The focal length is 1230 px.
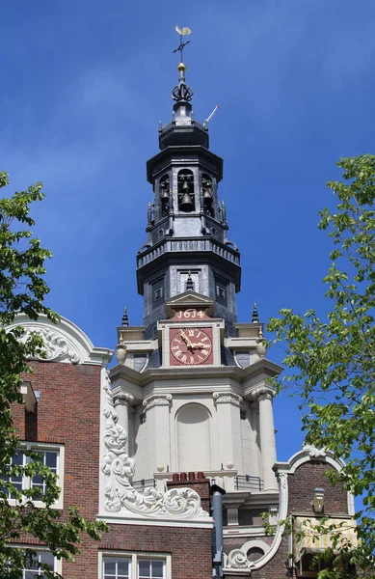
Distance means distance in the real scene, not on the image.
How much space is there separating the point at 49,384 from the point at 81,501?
2.95 m

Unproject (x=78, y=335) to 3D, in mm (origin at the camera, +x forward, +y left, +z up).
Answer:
(28938, 2566, -1079)

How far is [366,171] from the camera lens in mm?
26891

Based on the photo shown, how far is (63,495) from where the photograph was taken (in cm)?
2667

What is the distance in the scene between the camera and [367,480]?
77.4ft

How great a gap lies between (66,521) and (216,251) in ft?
146

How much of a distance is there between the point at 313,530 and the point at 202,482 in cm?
276

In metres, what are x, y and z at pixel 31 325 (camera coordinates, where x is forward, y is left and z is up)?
(29.14, 3.70, -0.86)

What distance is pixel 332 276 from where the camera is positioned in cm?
2645

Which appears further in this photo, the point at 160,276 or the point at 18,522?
the point at 160,276

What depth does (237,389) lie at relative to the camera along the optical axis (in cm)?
6000

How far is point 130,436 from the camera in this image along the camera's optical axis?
59.2 m

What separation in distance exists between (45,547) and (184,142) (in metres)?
50.1

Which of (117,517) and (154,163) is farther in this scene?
(154,163)

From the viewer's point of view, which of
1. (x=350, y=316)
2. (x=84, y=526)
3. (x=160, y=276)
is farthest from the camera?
(x=160, y=276)

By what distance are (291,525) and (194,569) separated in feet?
7.61

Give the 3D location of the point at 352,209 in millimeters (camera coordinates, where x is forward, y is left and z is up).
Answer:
(27062, -3632, 1752)

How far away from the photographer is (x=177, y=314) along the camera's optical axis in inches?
2470

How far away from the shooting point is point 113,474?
2738cm

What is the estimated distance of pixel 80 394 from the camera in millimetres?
28203

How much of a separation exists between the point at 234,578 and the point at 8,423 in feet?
30.4

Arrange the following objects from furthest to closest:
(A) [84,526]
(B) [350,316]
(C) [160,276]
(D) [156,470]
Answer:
(C) [160,276] > (D) [156,470] > (B) [350,316] > (A) [84,526]

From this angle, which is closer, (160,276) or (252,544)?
(252,544)
